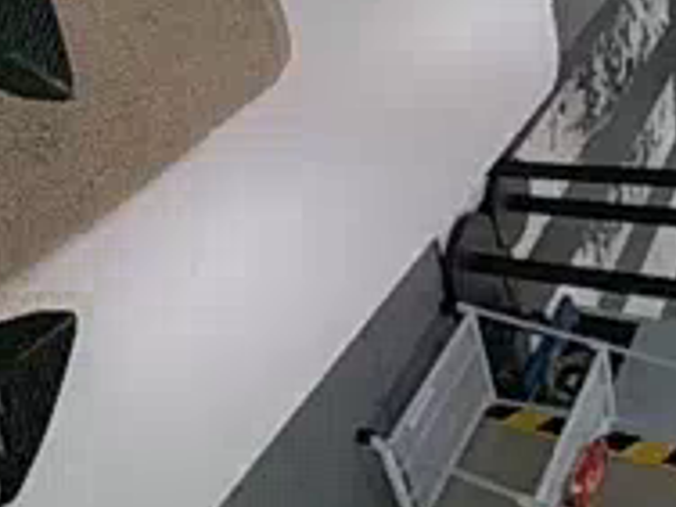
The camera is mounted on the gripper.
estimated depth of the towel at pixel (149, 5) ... 32.3 centimetres
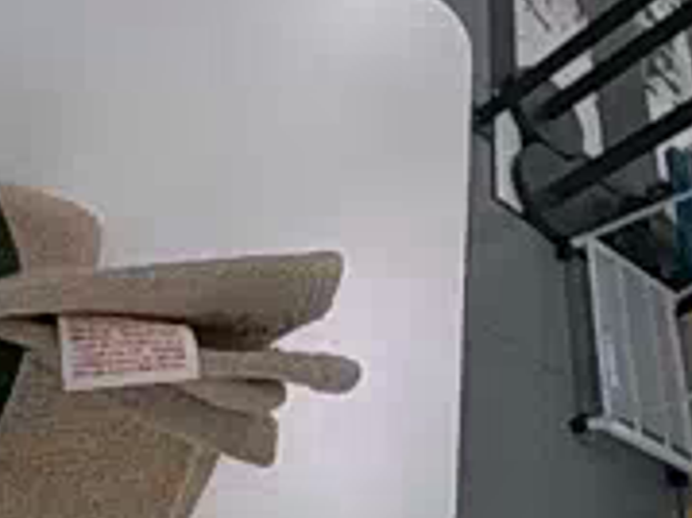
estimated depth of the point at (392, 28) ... 66.2 centimetres
